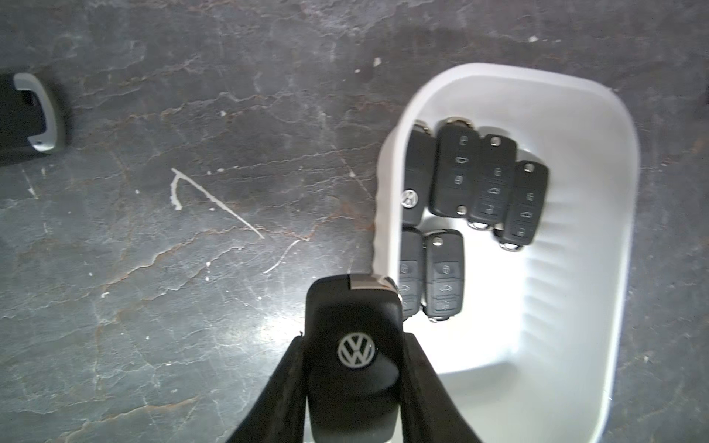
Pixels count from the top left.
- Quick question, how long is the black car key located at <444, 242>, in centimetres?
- Probably 6.6 cm.
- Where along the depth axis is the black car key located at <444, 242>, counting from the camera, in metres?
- Approximately 0.183 m.
